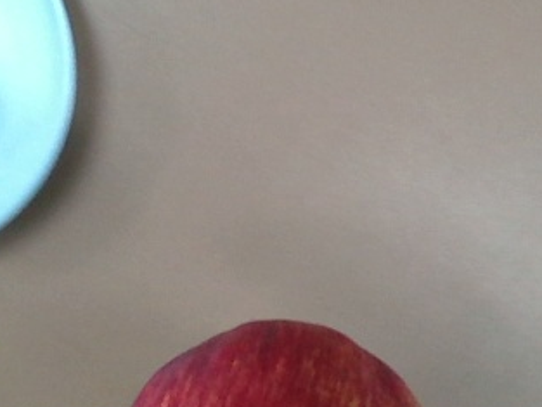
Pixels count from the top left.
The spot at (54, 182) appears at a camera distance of 14.3 in.
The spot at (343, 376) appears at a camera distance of 5.3 in.
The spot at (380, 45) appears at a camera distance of 14.3 in.
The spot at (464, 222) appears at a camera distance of 15.0 in.
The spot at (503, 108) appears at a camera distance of 14.7 in.
